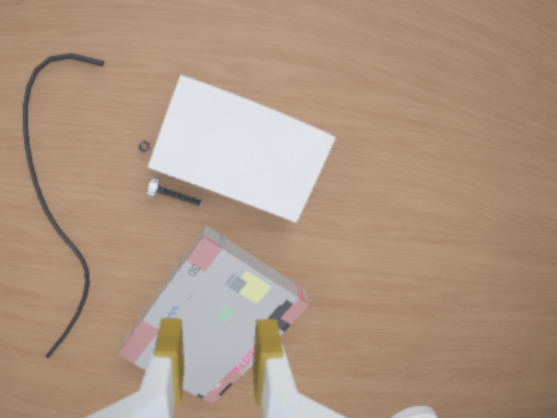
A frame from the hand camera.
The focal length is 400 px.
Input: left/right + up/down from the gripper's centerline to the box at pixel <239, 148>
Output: 1.6cm to the right, then 0.7cm up
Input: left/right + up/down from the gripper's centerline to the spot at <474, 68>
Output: 25.3cm to the right, then 9.8cm up
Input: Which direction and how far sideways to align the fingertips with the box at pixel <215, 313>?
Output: 0.6cm to the left
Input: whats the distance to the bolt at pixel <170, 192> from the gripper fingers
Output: approx. 26.6cm
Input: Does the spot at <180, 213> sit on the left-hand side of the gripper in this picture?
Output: yes
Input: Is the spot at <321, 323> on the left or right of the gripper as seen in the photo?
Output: right
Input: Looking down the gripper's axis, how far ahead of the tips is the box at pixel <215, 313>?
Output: approx. 23.7cm
